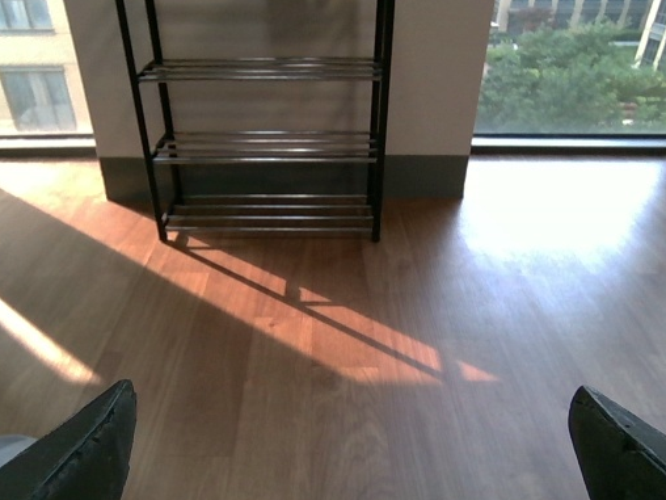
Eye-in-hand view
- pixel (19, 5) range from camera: 1.39 m
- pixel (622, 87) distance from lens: 1.65 m
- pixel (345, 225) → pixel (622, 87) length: 1.04 m
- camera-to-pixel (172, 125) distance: 1.24 m
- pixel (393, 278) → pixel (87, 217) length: 0.76 m
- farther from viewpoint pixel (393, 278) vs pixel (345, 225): pixel (345, 225)
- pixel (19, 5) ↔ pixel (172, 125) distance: 0.60 m
